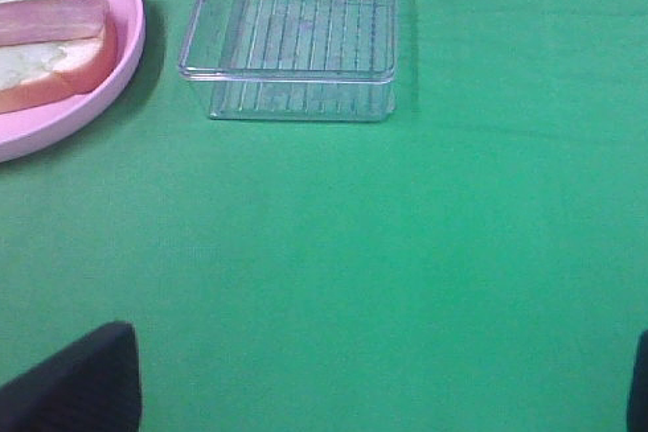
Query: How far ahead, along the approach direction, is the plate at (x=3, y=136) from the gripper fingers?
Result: roughly 30.5 cm
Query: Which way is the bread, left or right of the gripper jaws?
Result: left
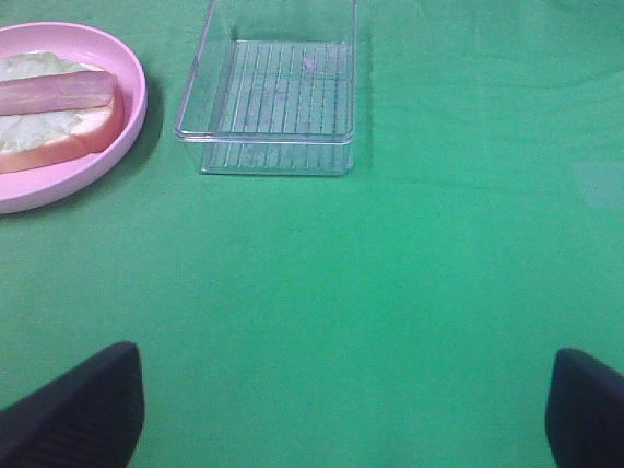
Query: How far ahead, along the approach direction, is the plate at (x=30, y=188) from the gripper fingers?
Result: roughly 30.5 cm
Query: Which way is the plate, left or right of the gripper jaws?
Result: left
